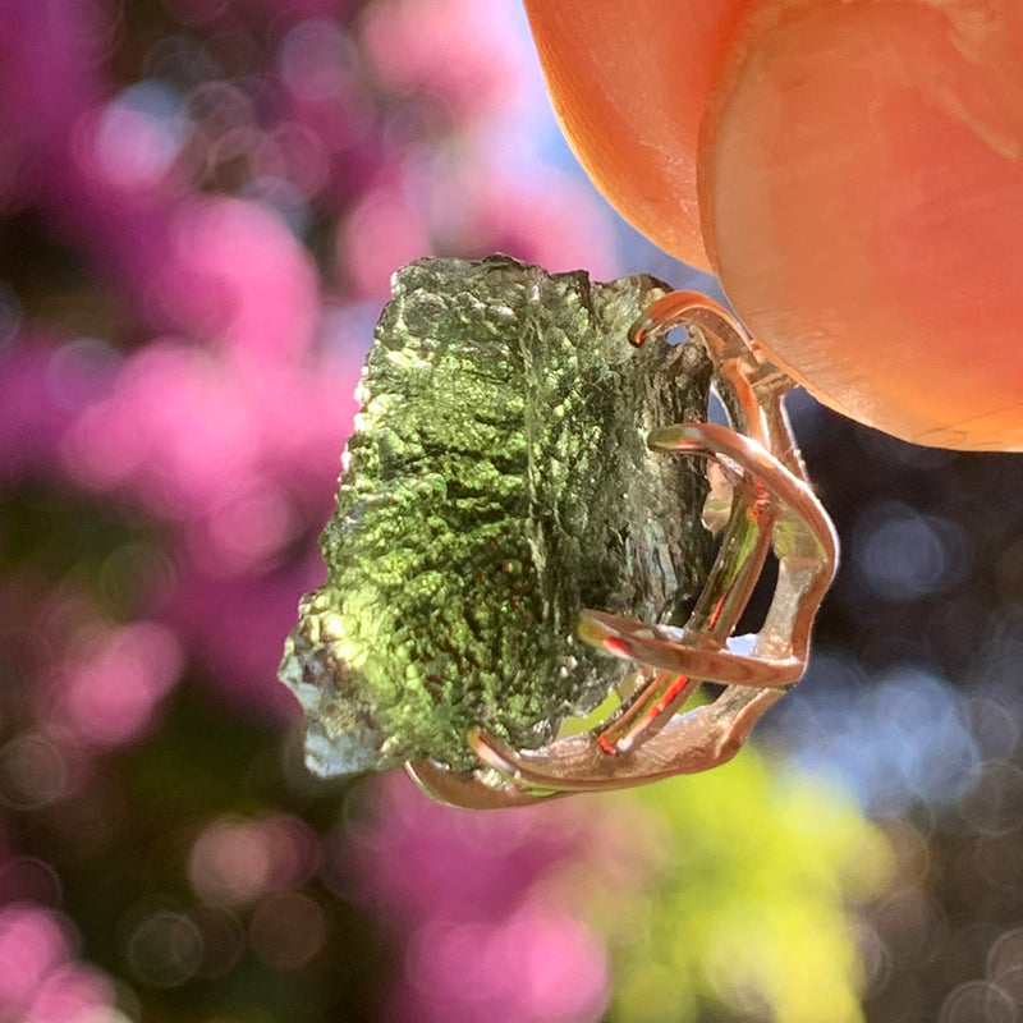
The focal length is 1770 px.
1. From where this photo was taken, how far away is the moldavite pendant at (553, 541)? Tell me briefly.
Looks like 6.0 cm.
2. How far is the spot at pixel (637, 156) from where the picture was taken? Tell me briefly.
About 6.1 cm.
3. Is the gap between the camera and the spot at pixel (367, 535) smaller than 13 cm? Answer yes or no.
yes
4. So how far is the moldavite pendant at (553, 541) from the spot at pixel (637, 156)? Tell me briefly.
Estimated: 1.4 cm.
